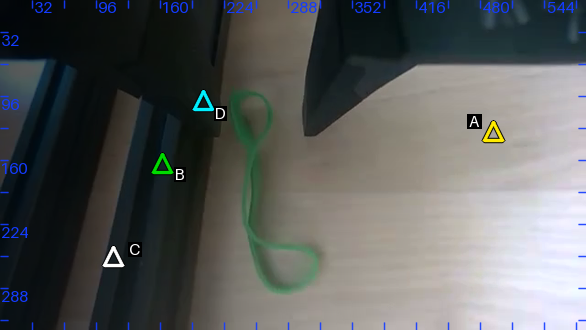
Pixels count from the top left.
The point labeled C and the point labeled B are 1.3 inches apart.
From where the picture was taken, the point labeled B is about 4.0 inches away.
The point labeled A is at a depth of 3.5 inches.
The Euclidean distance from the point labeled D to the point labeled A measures 3.5 inches.
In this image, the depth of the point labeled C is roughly 3.8 inches.
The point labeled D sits 3.5 inches from the camera.
